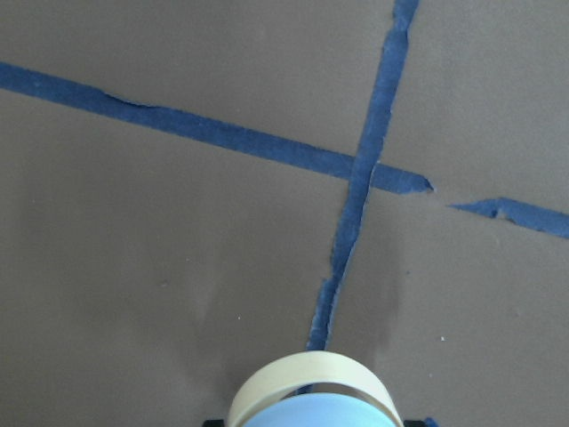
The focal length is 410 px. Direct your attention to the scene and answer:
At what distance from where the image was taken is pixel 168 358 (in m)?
0.17

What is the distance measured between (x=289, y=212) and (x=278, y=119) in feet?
0.12

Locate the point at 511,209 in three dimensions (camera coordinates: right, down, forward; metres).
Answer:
(0.096, -0.003, 0.174)

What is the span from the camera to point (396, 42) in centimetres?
16.7

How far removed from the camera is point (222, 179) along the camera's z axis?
168 mm

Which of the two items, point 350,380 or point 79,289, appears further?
point 79,289

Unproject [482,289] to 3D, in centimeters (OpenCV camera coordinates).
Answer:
(8.4, 3.1, 17.6)

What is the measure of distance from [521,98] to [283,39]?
0.10 metres

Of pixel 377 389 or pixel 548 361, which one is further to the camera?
pixel 548 361

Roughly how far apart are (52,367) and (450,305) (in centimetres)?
16.8

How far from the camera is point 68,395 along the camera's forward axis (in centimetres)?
17.0

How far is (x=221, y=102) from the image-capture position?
0.17m

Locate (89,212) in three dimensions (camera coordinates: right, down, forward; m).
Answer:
(-0.079, -0.002, 0.166)

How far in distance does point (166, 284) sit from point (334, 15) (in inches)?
5.04

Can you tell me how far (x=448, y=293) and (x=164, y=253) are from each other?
0.12 metres

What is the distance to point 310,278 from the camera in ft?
0.56

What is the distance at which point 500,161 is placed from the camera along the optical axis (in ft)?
0.57

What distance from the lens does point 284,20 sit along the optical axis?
165mm

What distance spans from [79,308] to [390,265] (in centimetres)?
12.9

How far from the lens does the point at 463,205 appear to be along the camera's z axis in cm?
17.3
